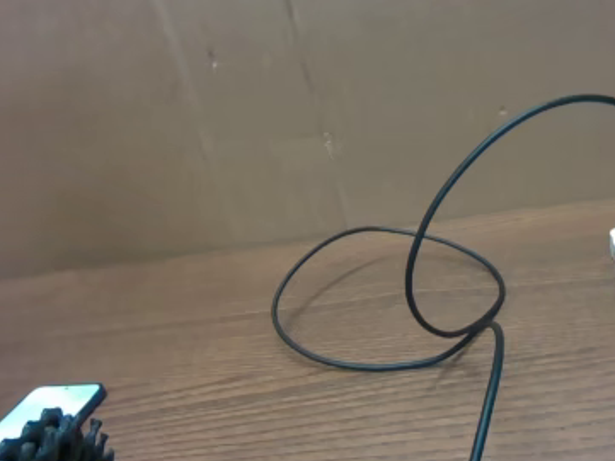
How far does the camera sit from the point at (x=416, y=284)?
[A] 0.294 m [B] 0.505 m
B

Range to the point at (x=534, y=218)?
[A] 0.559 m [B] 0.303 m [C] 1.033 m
A

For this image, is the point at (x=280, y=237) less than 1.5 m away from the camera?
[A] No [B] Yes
B

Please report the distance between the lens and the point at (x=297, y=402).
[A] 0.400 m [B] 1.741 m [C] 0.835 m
A

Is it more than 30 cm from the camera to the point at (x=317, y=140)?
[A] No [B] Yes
B

